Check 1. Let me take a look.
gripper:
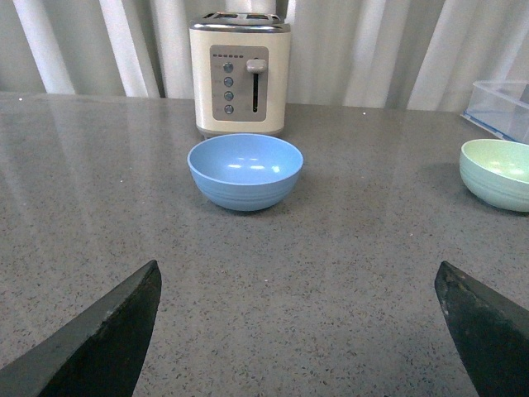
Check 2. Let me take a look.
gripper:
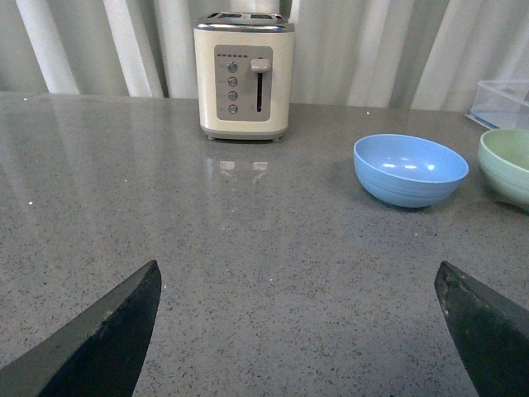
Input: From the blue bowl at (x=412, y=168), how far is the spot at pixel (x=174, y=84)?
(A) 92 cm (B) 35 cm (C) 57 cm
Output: C
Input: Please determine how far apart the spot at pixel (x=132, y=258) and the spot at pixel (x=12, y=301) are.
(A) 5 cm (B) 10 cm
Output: B
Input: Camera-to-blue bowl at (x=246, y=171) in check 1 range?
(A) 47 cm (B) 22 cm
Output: A
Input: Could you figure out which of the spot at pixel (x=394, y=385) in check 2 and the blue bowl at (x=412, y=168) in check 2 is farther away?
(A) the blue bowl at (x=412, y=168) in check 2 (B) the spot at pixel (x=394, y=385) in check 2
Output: A
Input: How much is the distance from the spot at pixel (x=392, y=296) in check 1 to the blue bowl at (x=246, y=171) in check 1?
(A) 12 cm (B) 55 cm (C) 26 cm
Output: C
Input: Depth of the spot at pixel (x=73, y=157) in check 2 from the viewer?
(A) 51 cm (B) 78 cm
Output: A
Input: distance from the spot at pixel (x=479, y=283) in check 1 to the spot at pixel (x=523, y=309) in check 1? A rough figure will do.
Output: 1 cm.
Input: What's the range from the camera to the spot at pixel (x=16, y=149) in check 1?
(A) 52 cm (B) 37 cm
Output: A
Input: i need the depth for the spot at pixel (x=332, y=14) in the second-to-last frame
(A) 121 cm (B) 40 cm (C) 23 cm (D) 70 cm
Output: D
